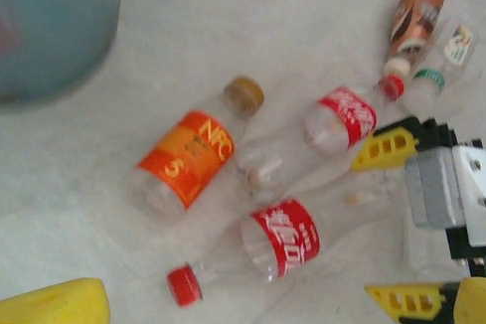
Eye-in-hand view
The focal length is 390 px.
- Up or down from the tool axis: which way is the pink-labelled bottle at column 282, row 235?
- down
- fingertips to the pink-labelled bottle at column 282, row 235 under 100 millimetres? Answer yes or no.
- no
